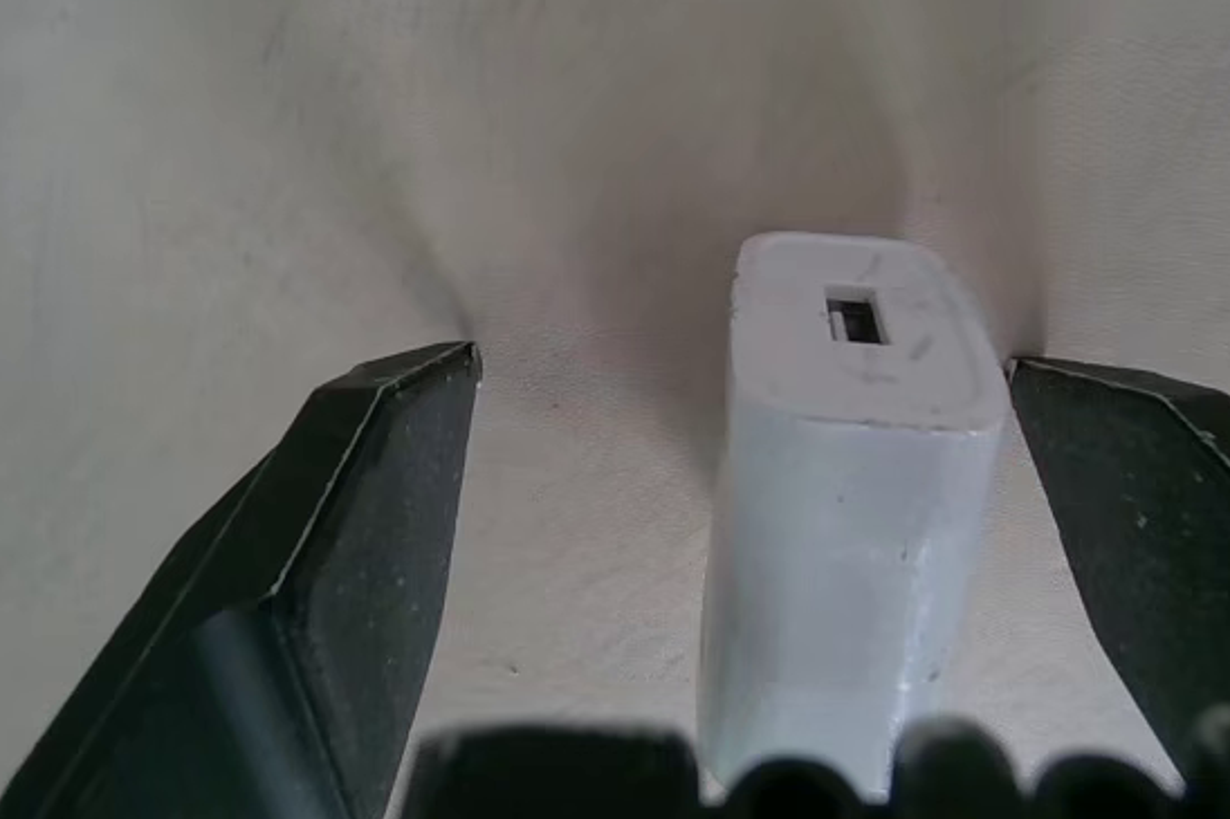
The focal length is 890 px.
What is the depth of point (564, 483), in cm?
11.9
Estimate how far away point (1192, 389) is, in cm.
7.7
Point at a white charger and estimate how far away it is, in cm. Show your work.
Pixel: (865, 378)
Endpoints: (714, 503), (982, 528)
Apparent size = sqrt((982 - 714)^2 + (528 - 503)^2) = 269 px
Physical size ≈ 2.4 cm
Distance = focal length * physical size / apparent size = 890 * 2.4 / 269 = 7.9 cm
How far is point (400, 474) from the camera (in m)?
0.076
